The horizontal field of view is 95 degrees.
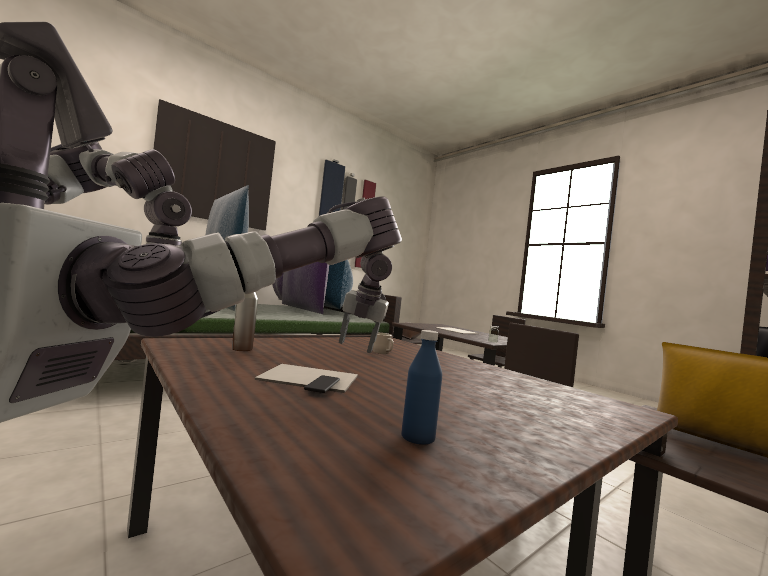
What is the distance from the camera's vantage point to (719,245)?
4.09 m

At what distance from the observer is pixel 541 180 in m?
5.74

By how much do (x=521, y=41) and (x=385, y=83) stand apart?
1921mm

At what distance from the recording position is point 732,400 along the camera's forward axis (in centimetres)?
114.2

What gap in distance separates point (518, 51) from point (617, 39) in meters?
1.01

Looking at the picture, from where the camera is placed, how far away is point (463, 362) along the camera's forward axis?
5.281 ft

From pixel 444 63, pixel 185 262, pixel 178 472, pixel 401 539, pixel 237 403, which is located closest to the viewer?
pixel 401 539

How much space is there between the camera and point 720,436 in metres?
1.19

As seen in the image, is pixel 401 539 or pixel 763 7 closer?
pixel 401 539

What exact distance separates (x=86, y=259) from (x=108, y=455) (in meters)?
2.01

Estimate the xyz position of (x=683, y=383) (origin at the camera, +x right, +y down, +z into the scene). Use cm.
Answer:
(105.6, 33.7, 124.8)

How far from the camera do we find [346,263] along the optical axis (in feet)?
14.89

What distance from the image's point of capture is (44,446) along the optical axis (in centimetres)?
187.9

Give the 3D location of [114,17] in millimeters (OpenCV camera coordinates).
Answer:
(-3121, -3132, 4098)

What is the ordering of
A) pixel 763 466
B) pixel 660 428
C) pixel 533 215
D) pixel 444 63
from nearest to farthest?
pixel 660 428 → pixel 763 466 → pixel 444 63 → pixel 533 215

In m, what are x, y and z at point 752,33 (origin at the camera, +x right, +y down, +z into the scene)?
(3.719, -2.568, 3.572)

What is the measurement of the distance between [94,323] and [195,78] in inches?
214.78

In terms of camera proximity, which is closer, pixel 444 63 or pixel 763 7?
pixel 763 7

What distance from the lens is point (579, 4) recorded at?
3459mm

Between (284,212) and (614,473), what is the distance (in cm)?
507.4

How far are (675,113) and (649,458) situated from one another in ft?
17.33

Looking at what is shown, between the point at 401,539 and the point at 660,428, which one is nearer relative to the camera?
the point at 401,539

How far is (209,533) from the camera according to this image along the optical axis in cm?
139.3
